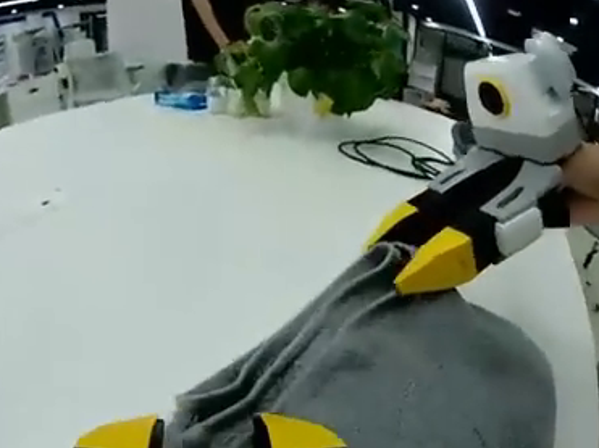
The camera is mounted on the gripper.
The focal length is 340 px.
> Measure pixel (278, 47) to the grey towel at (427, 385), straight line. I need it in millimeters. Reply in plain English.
distance from pixel (278, 47) to the grey towel at (427, 385) is roughly 598 mm
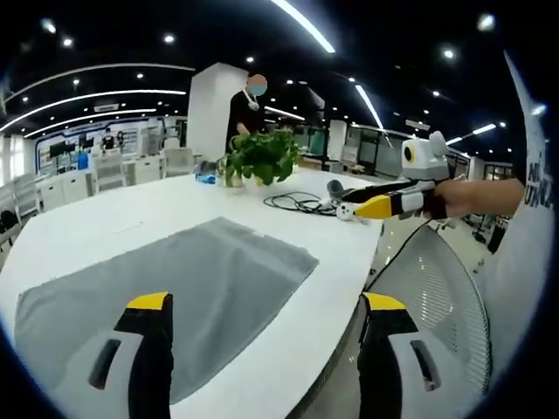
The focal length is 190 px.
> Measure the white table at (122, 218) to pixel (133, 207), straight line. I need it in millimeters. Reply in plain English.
distance from the white table at (122, 218) to pixel (133, 207) is roughly 107 mm
